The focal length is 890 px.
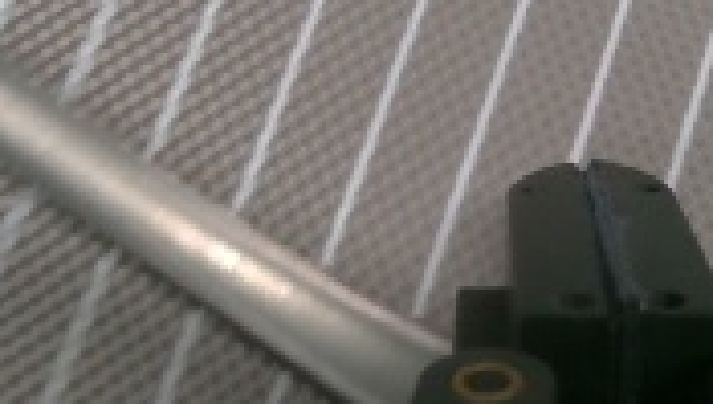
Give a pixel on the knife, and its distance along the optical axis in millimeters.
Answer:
(144, 234), 111 millimeters

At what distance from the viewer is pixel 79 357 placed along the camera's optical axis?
0.113m

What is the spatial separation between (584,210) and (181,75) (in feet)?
0.188

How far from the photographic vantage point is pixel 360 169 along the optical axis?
114mm

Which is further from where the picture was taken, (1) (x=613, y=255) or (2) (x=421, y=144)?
(2) (x=421, y=144)

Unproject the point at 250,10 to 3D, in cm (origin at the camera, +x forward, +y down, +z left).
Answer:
(11.9, -2.5, 1.3)

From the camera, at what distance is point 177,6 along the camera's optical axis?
0.393 ft

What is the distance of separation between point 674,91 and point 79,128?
7.6 cm

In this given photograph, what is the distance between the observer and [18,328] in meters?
0.115

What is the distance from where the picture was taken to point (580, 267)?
7.9cm

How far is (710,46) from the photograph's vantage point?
0.366 ft

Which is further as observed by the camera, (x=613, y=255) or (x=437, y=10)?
(x=437, y=10)

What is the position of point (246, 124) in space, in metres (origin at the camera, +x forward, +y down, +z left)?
(0.116, -0.010, 0.013)

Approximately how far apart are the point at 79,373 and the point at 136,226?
1.9 cm

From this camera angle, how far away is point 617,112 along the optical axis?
112 millimetres

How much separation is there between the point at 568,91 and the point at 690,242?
0.038m

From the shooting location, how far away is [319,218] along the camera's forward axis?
0.113 m
